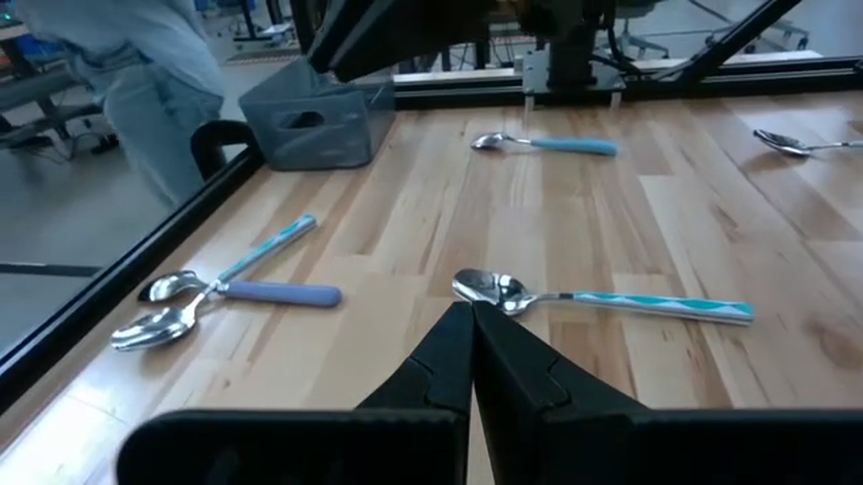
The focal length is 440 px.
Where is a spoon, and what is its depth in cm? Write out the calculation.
Position in the image: (495, 288)
Endpoints: (451, 287), (748, 323)
Size in the image = √((748 − 451)² + (323 − 287)²) = 299 px
True size ≈ 17.8 cm
Depth = focal length × true size ÷ size in the image = 440 × 17.8 ÷ 299 = 26.2 cm
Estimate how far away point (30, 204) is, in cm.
262.9
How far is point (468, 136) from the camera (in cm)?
52.5
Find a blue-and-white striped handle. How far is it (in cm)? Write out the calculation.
Position in the image: (304, 224)
Endpoints: (219, 280), (313, 218)
Size in the image = √((313 − 219)² + (280 − 218)²) = 113 px
True size ≈ 9.5 cm
Depth = focal length × true size ÷ size in the image = 440 × 9.5 ÷ 113 = 37.0 cm
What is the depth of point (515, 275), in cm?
31.3
